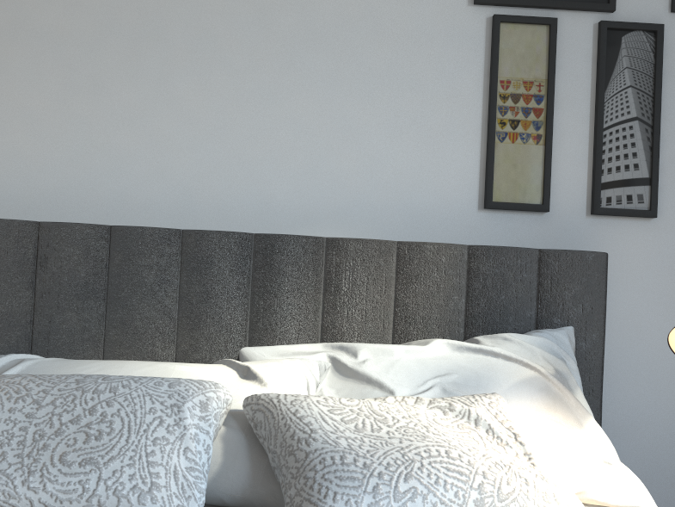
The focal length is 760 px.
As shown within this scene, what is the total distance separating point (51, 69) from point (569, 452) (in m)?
1.54

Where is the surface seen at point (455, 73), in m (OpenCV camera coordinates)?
(0.30, -0.46, 2.00)

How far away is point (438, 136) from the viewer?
1.99 m

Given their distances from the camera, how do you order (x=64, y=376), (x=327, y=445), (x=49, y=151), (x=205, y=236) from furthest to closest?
(x=49, y=151) > (x=205, y=236) > (x=64, y=376) > (x=327, y=445)

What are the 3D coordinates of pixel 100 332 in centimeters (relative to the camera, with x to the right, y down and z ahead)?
(-55, 18, 175)

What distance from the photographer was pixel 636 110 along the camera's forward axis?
2012 mm

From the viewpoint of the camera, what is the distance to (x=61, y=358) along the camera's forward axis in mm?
1659

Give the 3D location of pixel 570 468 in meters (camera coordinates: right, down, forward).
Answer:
(0.44, 0.41, 1.45)

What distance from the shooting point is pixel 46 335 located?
5.72 ft

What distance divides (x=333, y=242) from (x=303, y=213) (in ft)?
0.64

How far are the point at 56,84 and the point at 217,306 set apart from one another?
0.73m

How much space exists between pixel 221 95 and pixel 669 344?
121 cm

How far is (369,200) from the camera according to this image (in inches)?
77.6

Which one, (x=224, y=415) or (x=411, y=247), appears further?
(x=411, y=247)

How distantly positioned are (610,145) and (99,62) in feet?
4.38

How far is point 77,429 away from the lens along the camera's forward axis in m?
1.11

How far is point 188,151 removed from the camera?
1956 millimetres

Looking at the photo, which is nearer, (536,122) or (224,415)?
(224,415)

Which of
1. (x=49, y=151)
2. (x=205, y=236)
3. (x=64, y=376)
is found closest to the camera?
(x=64, y=376)

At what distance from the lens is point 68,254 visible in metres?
1.76

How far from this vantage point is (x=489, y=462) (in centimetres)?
119

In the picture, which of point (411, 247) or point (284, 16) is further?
point (284, 16)

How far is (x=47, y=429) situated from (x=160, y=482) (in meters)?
0.20
